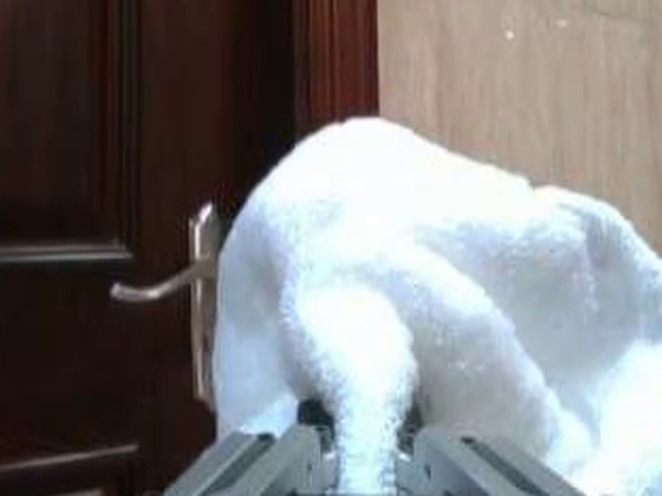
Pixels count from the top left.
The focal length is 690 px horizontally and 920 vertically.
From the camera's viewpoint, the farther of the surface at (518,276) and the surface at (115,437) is the surface at (115,437).
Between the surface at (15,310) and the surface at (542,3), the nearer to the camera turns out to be the surface at (15,310).
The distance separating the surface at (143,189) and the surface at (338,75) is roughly 200 mm.
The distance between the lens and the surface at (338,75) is 613 mm.
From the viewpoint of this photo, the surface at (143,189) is 645 mm away.
